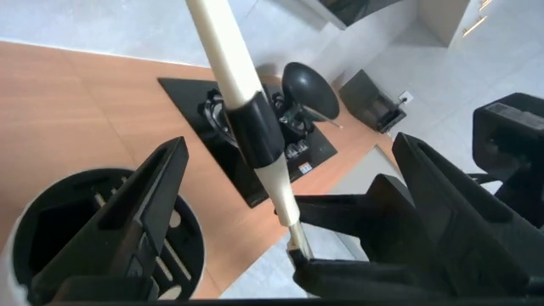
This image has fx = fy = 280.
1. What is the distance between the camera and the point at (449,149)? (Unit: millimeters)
1662 millimeters
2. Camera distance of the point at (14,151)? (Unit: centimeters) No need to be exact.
38 centimeters
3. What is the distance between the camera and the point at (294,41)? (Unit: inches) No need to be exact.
40 inches
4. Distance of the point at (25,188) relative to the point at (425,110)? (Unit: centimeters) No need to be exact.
188 centimeters
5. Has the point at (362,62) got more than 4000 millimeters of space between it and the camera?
no
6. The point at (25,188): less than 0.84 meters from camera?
yes
